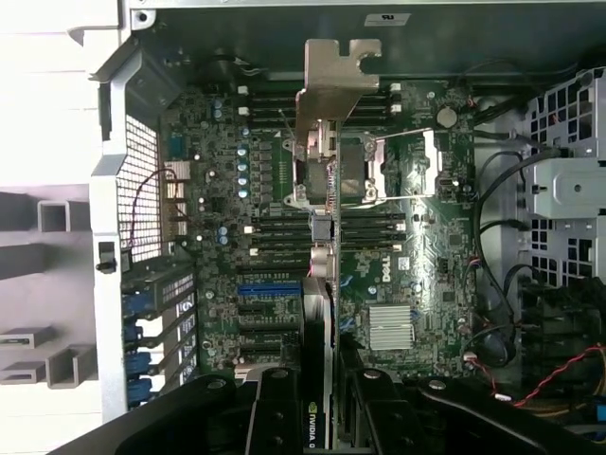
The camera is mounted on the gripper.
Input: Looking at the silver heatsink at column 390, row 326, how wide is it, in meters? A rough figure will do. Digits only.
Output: 0.04
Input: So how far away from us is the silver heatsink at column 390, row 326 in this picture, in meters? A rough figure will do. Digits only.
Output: 0.38
